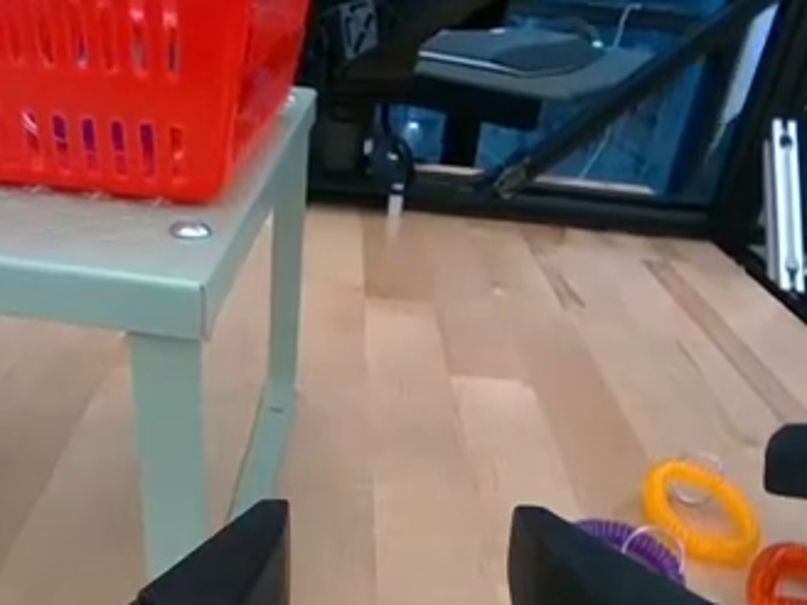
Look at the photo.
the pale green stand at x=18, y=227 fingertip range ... 4.7in
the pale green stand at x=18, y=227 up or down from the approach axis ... up
